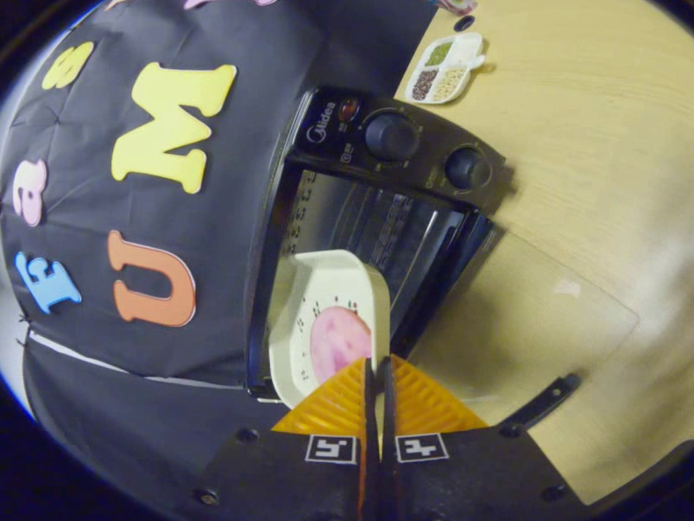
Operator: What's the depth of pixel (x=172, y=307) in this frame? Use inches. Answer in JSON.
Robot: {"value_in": 28.0}
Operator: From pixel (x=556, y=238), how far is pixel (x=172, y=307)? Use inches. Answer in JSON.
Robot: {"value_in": 35.9}
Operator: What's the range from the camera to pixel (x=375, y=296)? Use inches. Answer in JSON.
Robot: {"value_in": 5.6}
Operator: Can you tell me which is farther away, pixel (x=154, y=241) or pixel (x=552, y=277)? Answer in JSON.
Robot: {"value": "pixel (x=154, y=241)"}
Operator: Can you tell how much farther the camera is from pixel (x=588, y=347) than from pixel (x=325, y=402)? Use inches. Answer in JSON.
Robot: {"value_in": 1.8}
